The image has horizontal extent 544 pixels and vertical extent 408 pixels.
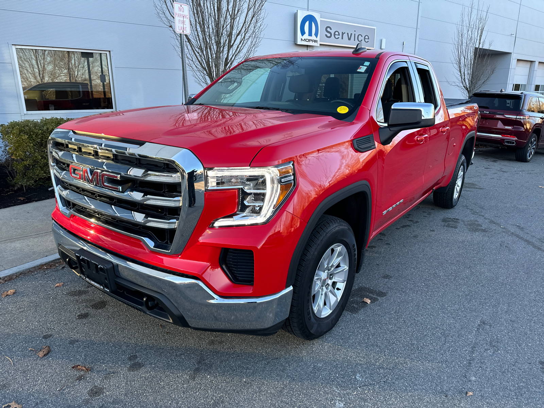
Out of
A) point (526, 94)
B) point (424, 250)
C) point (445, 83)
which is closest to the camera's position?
point (424, 250)

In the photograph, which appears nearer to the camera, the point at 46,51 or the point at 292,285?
the point at 292,285

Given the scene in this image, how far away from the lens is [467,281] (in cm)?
373

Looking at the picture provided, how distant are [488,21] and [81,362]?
2532cm

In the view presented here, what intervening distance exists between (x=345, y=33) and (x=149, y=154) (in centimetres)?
1353

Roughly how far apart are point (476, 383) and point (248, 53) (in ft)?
28.4

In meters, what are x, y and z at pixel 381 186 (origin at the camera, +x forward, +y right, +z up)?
(3.12, 0.86, 0.14)

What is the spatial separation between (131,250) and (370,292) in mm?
2152

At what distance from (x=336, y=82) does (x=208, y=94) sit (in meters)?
1.38

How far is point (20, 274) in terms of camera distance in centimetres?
371

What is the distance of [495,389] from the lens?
2361mm

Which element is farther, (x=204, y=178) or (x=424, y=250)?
(x=424, y=250)

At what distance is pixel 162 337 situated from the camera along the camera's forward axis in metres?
2.81

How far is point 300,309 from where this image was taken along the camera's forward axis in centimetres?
239

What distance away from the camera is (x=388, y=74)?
3377 mm

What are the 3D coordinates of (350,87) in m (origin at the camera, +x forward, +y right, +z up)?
(3.19, 0.63, 0.94)

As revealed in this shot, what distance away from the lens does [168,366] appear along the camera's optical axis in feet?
8.24

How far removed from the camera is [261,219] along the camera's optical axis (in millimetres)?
2053

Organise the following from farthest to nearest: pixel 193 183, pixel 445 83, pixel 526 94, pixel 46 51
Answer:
pixel 445 83
pixel 526 94
pixel 46 51
pixel 193 183

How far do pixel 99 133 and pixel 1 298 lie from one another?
198 cm

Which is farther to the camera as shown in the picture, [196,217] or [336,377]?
[336,377]

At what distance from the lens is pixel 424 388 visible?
7.75 ft

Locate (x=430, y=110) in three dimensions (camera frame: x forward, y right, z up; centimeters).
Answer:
(315, 126, 74)
